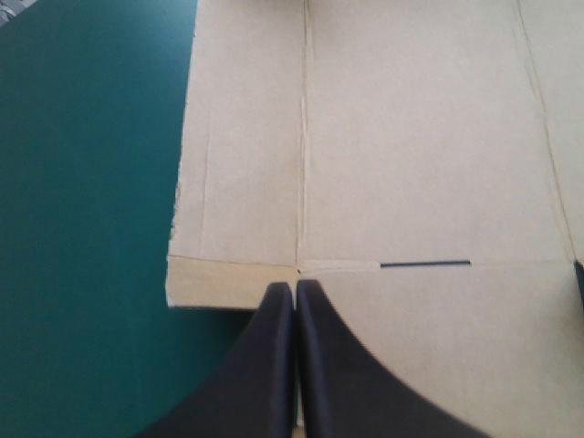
[INFO] the spot at 29,145 depth: 46.0 cm
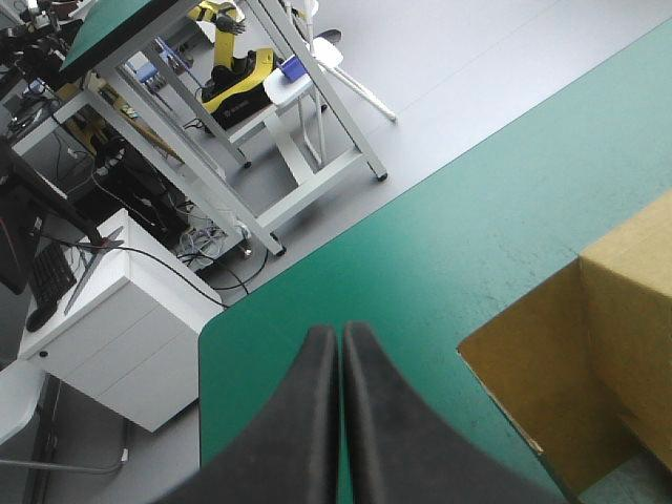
[INFO] the spot at 420,25 depth: 275.4 cm
